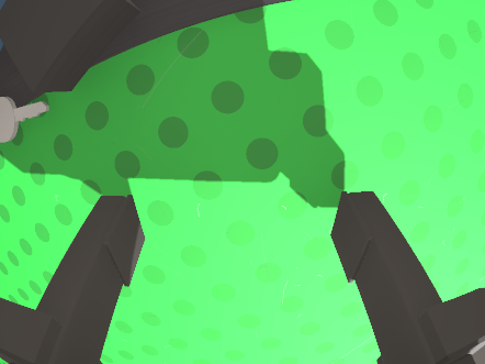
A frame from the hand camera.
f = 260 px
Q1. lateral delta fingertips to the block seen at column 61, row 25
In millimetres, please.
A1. Around 58 millimeters to the left.

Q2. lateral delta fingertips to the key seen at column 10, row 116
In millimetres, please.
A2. Around 112 millimeters to the left.

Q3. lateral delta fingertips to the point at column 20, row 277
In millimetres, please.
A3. Around 154 millimeters to the left.

